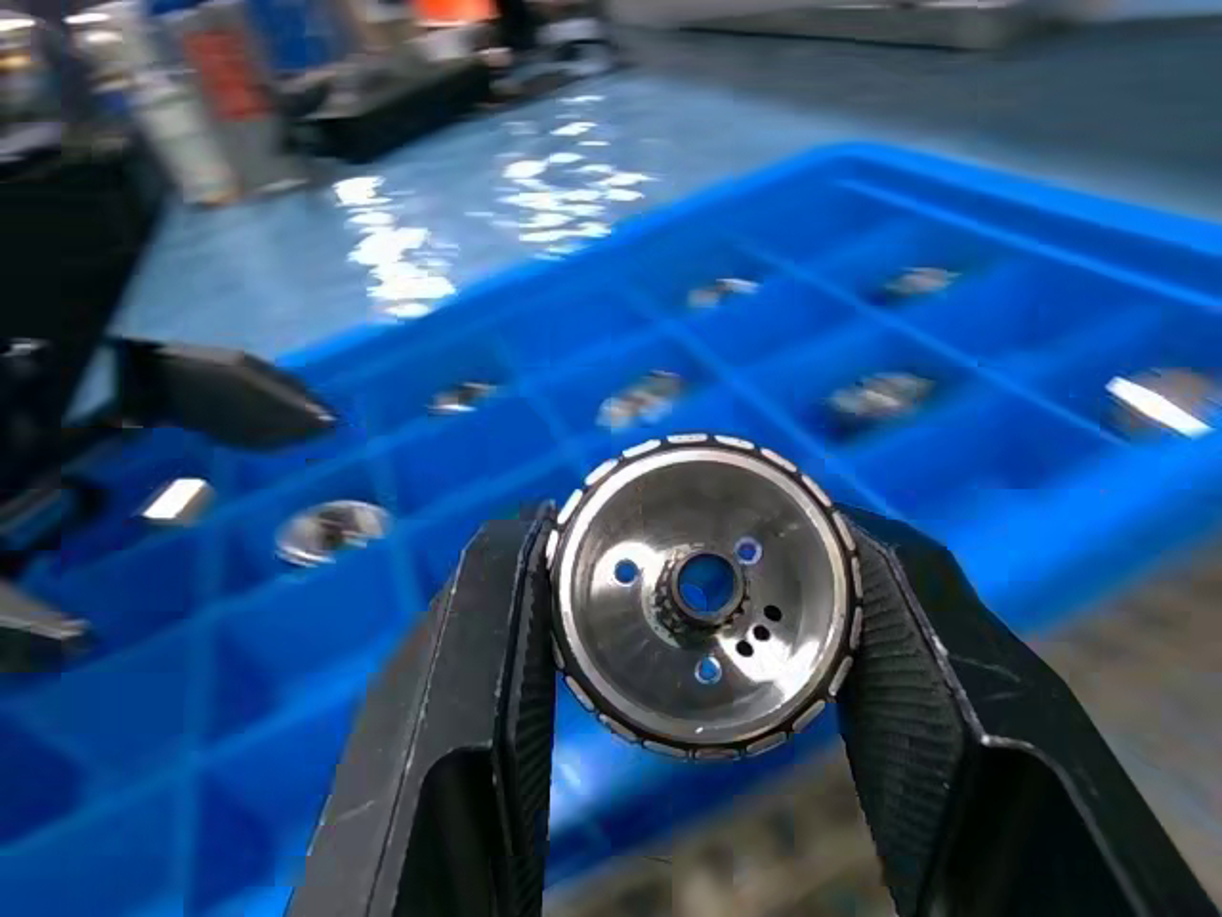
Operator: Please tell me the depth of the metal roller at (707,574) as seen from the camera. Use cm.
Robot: 8.6 cm
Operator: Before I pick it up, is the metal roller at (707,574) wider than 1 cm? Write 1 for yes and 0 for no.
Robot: 1
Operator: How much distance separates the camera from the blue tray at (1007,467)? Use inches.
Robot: 7.6 in
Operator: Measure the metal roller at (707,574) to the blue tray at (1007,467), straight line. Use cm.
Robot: 14.2 cm
